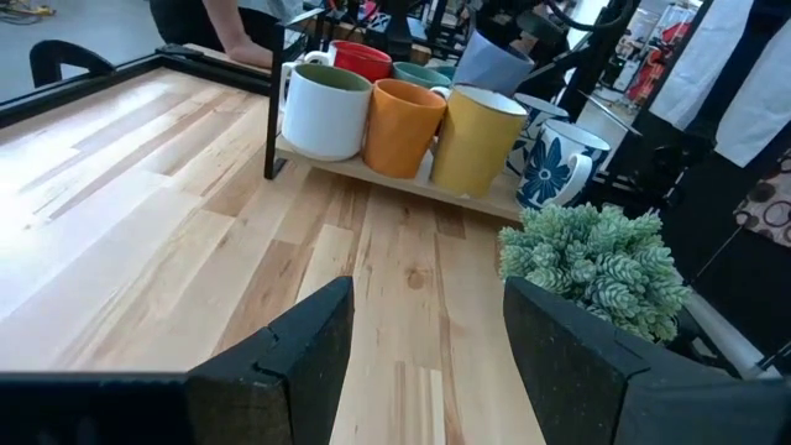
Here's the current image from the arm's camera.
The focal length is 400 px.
Select the object closer to the gripper's fingertips: the orange mug near (404, 109) or the thin wooden tray near (498, 204).
The orange mug.
Compared to the orange mug near (404, 109), does the blue-grey mug near (570, 152) lie to the left or the right in this wrist-camera image?
Right.
the move from the yellow mug near (485, 116) to the orange mug near (404, 109) in camera left/right, up/down, forward/back?
Left 8.9 centimetres, up 0.8 centimetres and back 0.2 centimetres.
